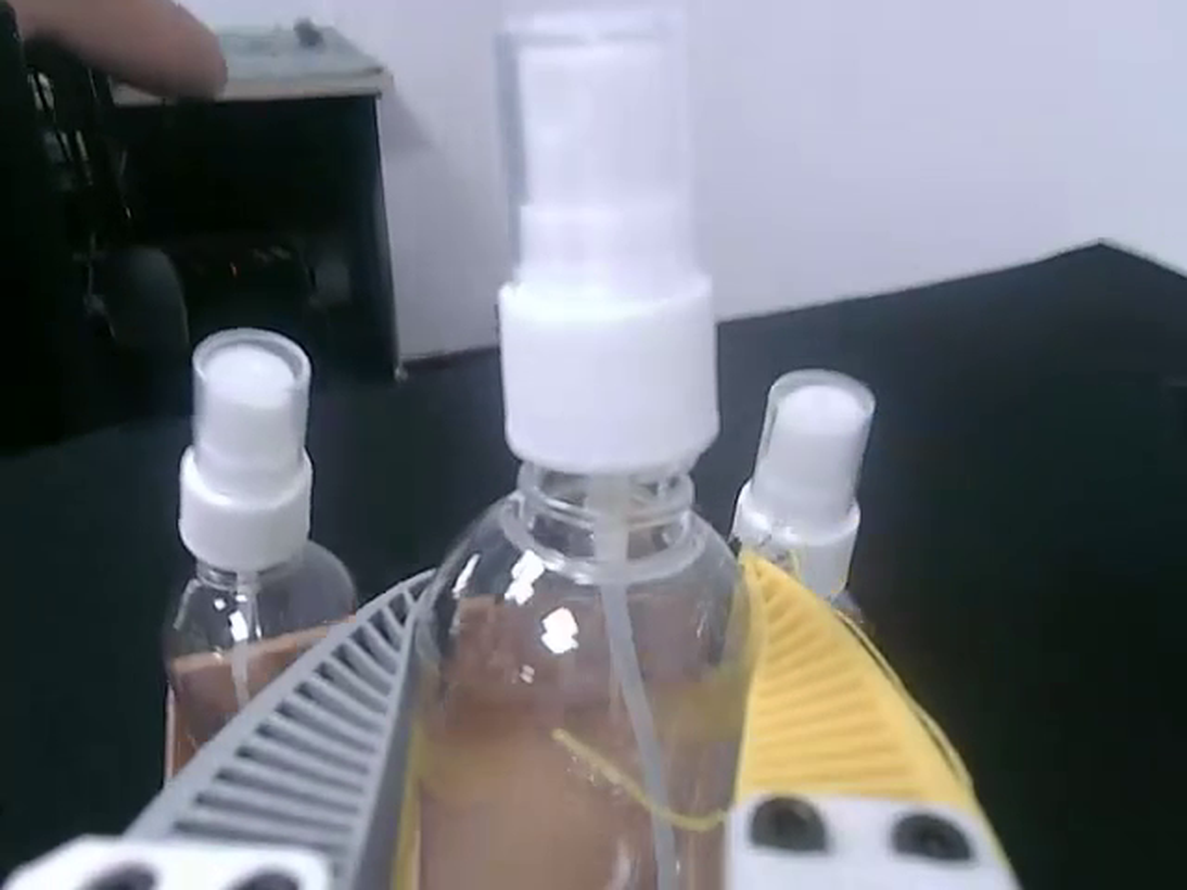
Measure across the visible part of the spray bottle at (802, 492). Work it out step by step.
True size ≈ 1.9 cm
Edges: (743, 488), (854, 496)
Apparent size = √((854 − 743)² + (496 − 488)²) = 111 px
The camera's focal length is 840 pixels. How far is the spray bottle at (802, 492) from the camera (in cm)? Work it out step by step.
Distance = focal length × true size ÷ apparent size = 840 × 1.9 ÷ 111 = 14.4 cm
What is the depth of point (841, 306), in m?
0.577
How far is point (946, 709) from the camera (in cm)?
28.5
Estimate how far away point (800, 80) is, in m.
0.971
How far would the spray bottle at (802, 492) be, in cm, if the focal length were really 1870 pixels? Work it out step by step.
Distance = focal length × true size ÷ apparent size = 1870 × 1.9 ÷ 111 = 32.0 cm
